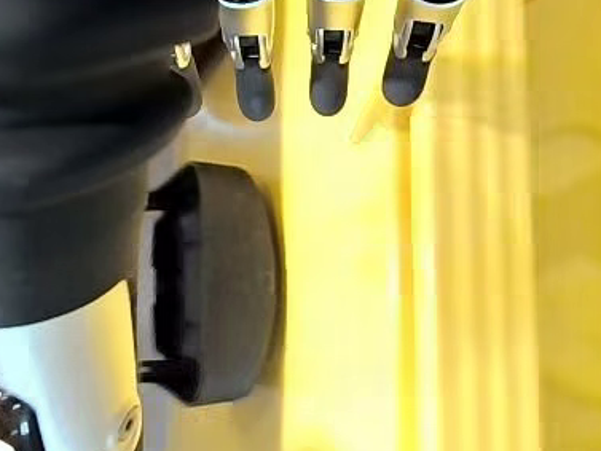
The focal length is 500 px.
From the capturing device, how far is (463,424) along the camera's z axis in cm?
20.6

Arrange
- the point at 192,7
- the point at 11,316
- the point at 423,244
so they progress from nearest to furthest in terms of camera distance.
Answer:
the point at 192,7 → the point at 11,316 → the point at 423,244

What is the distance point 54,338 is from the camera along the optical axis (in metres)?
0.095

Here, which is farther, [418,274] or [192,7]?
[418,274]

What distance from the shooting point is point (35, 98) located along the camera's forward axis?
2.43 inches

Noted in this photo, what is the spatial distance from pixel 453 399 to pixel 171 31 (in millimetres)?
187

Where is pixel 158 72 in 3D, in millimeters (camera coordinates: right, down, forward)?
(-20, -22, 71)

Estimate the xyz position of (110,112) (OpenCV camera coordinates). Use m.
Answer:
(-0.026, -0.015, 0.068)

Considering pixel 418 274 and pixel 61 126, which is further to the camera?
pixel 418 274

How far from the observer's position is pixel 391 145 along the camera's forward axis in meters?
0.210

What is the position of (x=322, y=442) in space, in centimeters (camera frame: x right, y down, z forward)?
(1.2, 11.3, 27.2)

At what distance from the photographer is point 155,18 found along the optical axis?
0.203 ft

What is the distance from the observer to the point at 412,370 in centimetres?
21.0

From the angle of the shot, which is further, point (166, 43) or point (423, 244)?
point (423, 244)

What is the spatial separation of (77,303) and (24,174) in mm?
34

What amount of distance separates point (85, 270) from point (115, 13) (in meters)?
0.045

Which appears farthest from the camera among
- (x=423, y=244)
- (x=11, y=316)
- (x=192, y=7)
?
(x=423, y=244)

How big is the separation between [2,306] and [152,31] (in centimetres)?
5.3

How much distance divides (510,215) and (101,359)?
0.167 metres

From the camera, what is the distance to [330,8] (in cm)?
16.5

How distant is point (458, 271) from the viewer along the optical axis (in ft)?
0.675

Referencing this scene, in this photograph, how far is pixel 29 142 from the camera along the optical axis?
2.52 inches
